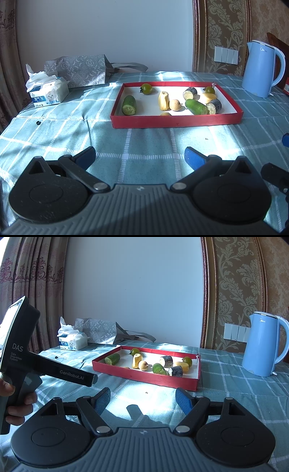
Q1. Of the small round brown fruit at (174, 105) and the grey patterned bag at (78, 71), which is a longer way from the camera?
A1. the grey patterned bag

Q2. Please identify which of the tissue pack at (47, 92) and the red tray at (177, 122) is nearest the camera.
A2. the red tray

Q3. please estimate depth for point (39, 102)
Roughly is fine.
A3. approximately 0.39m

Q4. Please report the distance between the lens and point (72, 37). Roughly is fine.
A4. approximately 0.66m

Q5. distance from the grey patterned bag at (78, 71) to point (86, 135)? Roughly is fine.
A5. approximately 0.33m

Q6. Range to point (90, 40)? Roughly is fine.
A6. approximately 0.68m

